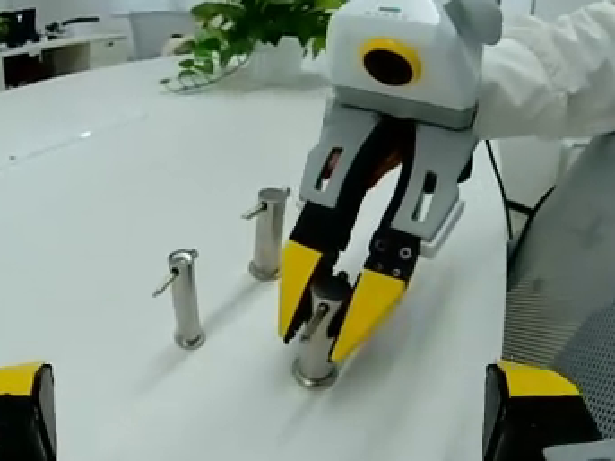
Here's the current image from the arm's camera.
Input: What is the depth value of pixel column 237, row 13? No need to be exact.
Output: ~30 in
Input: What is the depth value of pixel column 47, row 61? No need to be exact.
Output: ~114 in
Input: What is the depth value of pixel column 497, row 436? No need to be exact.
Output: ~3 in
